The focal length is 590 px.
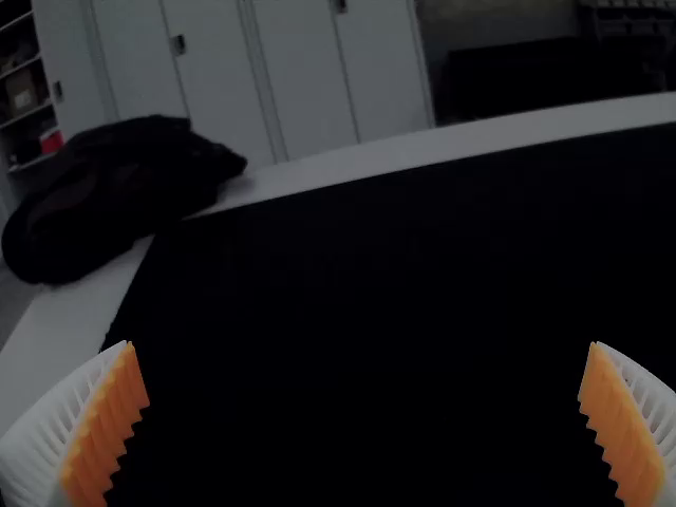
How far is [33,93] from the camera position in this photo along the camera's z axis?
10.133 ft

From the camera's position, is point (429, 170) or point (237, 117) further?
point (237, 117)

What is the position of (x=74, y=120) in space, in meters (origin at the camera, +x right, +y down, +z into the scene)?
(-1.782, -0.865, 3.001)

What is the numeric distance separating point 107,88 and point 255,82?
96.8cm

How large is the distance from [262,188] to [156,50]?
263.4cm

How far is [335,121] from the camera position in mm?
3372

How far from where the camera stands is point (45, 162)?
340.7cm

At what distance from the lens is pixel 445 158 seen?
92.7 centimetres

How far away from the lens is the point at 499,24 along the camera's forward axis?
3646mm

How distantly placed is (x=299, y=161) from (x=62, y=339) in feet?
1.956

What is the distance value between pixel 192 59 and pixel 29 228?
2.715 m

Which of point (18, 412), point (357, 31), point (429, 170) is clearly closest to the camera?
point (18, 412)

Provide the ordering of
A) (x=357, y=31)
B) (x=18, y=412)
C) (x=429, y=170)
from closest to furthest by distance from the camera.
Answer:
1. (x=18, y=412)
2. (x=429, y=170)
3. (x=357, y=31)

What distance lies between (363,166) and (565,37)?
133.07 inches

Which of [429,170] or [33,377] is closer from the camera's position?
[33,377]

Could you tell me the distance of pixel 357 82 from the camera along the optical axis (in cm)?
327.8

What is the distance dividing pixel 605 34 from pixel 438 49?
1229mm

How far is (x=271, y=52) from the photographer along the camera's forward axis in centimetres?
314.9

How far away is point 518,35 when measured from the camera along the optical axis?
368.5 cm

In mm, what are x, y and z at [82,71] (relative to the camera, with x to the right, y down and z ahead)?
(-1742, -1174, 2956)

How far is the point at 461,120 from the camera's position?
12.622 ft

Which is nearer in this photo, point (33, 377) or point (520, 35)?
point (33, 377)

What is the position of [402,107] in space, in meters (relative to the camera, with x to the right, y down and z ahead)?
(0.202, -0.929, 3.350)
